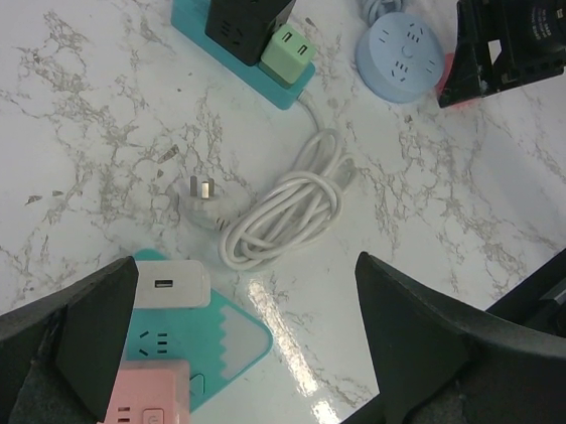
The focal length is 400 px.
Operator: Someone directly behind the camera, looking where it looks, wants to face the teal power strip at 190,4. Should they turn right or left?
Robot: left
Operator: If a hand at the photo's centre reaches for the teal power strip at 190,4, does it go left or right?
Robot: left
